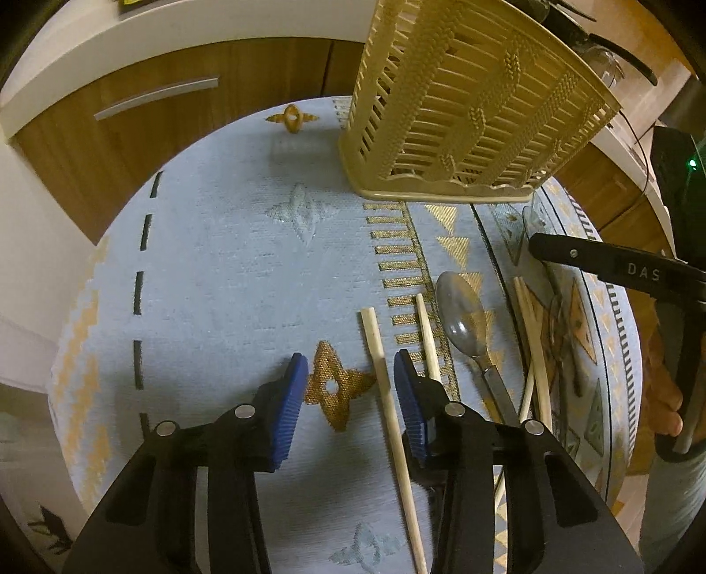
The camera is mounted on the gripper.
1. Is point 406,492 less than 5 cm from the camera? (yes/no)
No.
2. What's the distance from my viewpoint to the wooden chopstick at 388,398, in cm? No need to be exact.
Approx. 13 cm.
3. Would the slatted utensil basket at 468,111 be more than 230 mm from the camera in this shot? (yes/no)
No.
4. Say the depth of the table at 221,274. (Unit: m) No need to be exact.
Approx. 0.14 m.
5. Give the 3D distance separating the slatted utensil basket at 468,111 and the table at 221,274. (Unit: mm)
Approx. 158 mm.
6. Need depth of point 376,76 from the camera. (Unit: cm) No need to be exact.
Approx. 11 cm.
